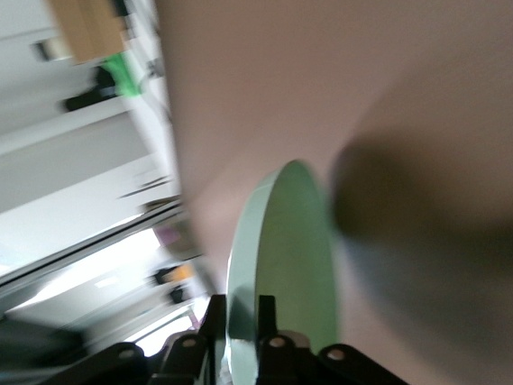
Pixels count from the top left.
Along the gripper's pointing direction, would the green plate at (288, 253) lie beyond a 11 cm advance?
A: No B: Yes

A

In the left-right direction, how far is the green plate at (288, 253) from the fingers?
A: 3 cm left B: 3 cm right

B

